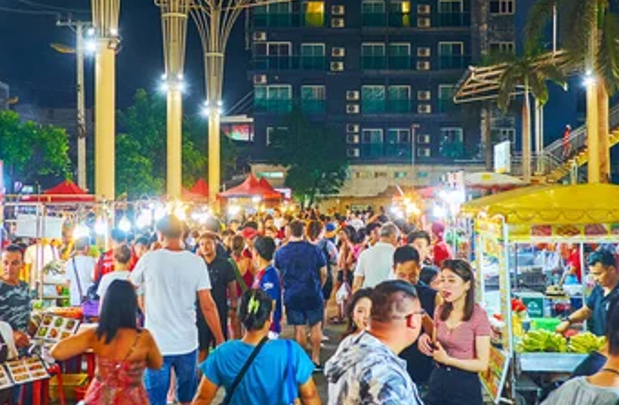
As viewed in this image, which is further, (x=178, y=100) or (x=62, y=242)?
(x=178, y=100)

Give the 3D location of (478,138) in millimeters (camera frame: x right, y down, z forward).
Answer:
(10350, -3923, 45831)

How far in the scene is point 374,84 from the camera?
46.1 metres

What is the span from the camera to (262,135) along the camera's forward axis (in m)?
46.0

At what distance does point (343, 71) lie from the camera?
4592cm

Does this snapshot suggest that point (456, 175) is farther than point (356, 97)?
No

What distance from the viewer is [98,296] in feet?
26.0

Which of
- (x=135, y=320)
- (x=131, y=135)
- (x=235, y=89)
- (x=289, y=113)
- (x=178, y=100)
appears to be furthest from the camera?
(x=235, y=89)

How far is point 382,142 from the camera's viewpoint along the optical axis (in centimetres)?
4629

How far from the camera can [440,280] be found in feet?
15.7

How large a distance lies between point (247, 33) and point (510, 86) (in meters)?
20.9

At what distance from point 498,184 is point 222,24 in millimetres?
18986

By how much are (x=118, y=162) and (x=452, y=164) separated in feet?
72.4

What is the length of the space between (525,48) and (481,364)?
2554cm

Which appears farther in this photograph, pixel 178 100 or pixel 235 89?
pixel 235 89

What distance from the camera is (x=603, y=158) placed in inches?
739

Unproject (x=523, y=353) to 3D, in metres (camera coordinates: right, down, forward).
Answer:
(1.73, 1.22, 6.11)

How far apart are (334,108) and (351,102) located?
1.08m

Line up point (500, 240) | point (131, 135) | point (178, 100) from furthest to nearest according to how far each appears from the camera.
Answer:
point (131, 135) → point (178, 100) → point (500, 240)

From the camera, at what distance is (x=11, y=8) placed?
3954 centimetres

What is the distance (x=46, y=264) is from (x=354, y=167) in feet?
118

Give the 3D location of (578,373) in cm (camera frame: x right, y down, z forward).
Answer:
(149, 95, 420)

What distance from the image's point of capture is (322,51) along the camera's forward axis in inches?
1804
